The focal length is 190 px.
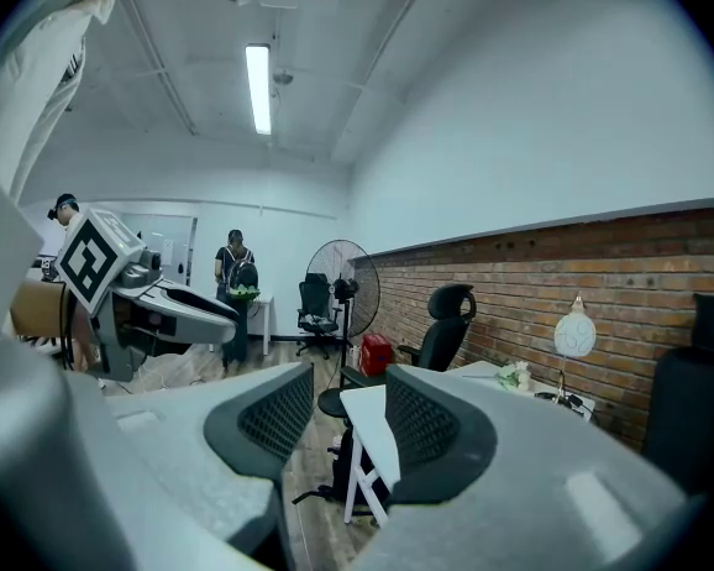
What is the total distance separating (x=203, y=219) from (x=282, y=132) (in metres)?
1.770

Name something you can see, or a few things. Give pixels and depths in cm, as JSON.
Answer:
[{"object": "table", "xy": [373, 428], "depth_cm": 45.6}]

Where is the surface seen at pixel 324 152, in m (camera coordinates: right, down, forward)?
(-0.524, -2.160, 2.605)

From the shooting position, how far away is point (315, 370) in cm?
216.1

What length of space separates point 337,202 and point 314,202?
1.288 ft

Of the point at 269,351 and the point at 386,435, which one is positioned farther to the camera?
the point at 269,351

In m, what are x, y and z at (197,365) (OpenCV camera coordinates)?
(-1.845, 0.962, 1.691)

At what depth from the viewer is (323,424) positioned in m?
1.295

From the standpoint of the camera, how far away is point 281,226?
269.4 cm

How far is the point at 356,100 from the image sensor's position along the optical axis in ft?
4.971

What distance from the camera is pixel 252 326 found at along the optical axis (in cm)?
265.1

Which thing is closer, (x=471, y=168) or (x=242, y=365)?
(x=471, y=168)

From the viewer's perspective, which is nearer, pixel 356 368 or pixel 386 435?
pixel 386 435

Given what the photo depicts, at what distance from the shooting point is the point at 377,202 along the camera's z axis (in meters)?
1.996

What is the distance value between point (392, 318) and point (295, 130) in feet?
9.140

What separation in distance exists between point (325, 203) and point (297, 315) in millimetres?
1891

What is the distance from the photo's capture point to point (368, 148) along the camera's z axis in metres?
2.244

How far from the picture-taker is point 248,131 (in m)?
2.114
